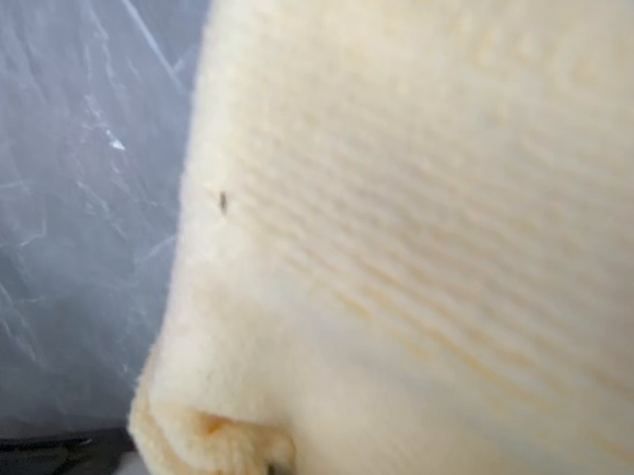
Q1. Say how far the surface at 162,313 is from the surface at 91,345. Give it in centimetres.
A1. 3.0

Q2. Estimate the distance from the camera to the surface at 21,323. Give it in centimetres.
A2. 14.1

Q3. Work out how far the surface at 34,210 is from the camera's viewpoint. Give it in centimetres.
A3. 12.6

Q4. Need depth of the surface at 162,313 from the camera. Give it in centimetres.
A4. 11.6

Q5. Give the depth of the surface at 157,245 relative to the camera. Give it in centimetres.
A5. 11.2

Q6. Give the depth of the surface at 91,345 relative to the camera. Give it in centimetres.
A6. 13.0

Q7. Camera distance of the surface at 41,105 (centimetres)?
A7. 11.6

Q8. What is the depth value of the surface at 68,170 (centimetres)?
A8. 11.7

